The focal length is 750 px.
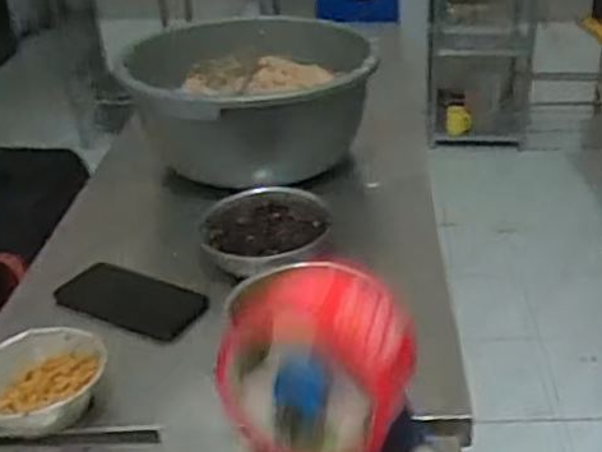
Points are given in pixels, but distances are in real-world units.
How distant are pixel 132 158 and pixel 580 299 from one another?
4.755ft

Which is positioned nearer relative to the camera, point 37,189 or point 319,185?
point 319,185

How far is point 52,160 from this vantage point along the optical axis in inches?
65.75

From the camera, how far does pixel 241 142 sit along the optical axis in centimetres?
102.9

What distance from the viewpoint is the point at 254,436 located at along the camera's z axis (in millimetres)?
389

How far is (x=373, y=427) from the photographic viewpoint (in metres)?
0.372

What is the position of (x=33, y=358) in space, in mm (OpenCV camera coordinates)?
(-243, 120, 731)

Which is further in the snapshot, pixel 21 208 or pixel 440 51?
pixel 440 51

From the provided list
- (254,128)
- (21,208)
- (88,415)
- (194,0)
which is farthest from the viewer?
(194,0)

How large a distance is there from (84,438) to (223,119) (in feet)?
1.429

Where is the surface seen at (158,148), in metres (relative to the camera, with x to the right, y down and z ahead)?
(-0.188, -0.104, 1.031)

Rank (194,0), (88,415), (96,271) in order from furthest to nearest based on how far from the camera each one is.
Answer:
(194,0) > (96,271) > (88,415)

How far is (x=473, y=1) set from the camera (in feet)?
9.053

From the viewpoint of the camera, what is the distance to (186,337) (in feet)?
2.583

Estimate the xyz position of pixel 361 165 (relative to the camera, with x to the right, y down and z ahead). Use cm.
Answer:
(8.5, -8.5, 104.6)

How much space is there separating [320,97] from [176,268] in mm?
304

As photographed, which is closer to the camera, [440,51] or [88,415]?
[88,415]

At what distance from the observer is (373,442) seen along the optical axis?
1.229 ft

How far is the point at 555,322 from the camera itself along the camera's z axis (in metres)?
1.960

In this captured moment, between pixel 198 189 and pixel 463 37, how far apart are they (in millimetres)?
2002

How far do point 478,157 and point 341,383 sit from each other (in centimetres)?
242.7

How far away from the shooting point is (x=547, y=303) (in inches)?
80.12

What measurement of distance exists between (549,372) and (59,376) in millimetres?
1349
